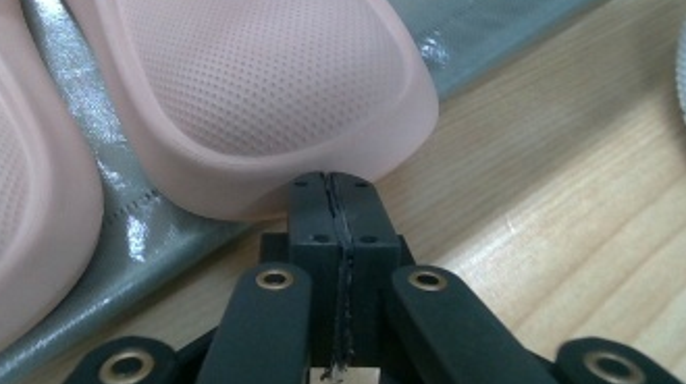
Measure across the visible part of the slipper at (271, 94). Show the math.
Actual size ≈ 9.3 cm
Endpoints: (111, 94), (435, 94)
Apparent size = 435 − 111 = 324 px
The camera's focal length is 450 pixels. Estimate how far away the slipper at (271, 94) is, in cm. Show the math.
Depth = focal length × actual size ÷ apparent size = 450 × 9.3 ÷ 324 = 12.9 cm
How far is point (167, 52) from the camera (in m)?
0.132
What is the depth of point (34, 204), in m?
0.112
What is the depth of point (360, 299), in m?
0.081
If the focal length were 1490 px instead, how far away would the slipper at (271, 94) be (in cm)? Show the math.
Depth = focal length × actual size ÷ apparent size = 1490 × 9.3 ÷ 324 = 42.8 cm
